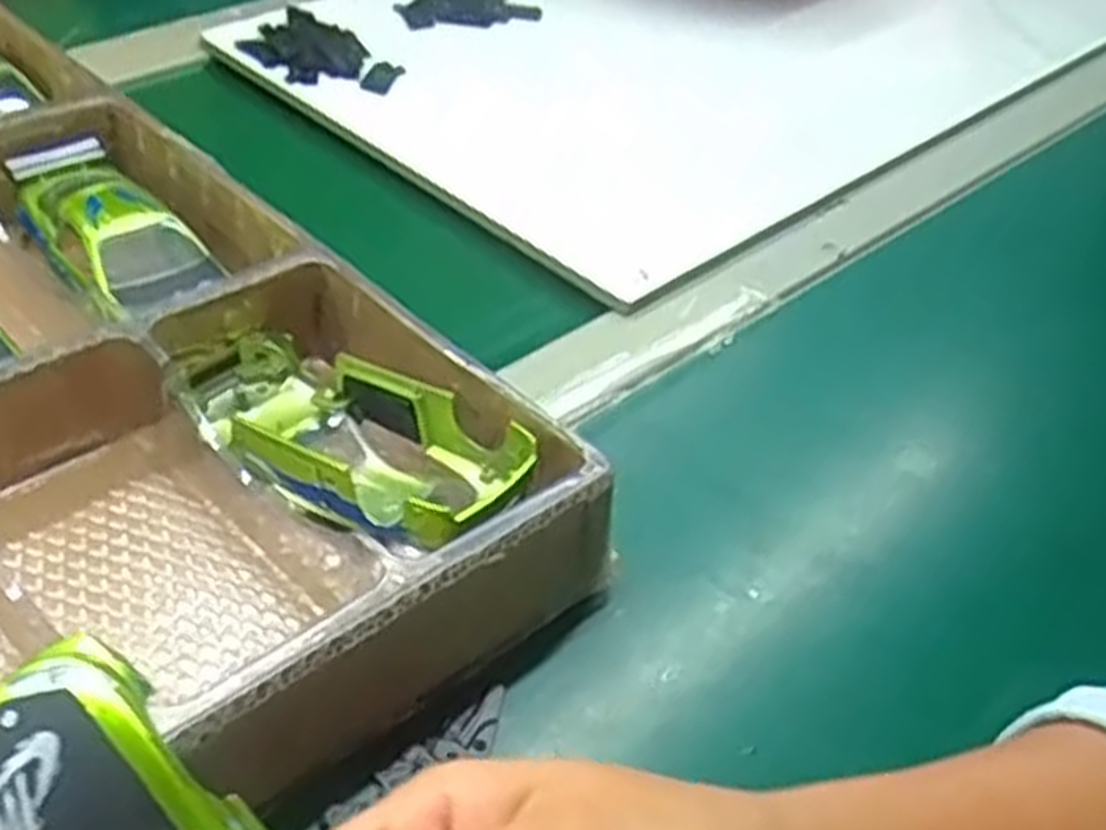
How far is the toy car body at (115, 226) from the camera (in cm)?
47.1
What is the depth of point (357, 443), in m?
0.367
